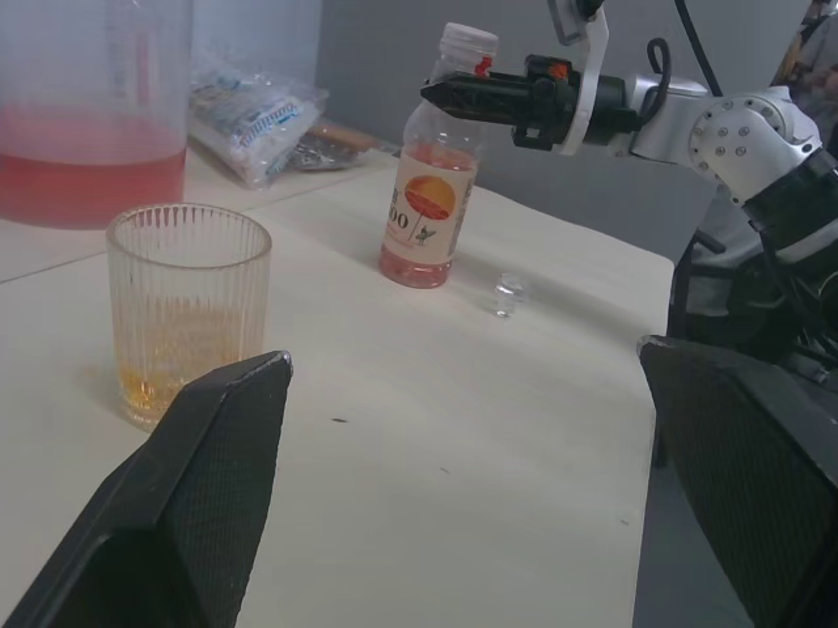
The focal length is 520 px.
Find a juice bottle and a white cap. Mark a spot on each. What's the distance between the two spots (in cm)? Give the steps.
Juice bottle: at (443, 147), depth ≈ 38.8 cm
White cap: at (464, 42), depth ≈ 36.0 cm
Difference in the image plane ≈ 6.7 cm
Depth difference = 38.8 − 36.0 = 2.8 cm
Distance = √(difference in the image plane² + depth difference²) = √(6.7² + 2.8²) = 7.3 cm
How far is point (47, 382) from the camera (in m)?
0.255
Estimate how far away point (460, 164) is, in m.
0.394
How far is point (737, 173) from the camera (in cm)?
35.1
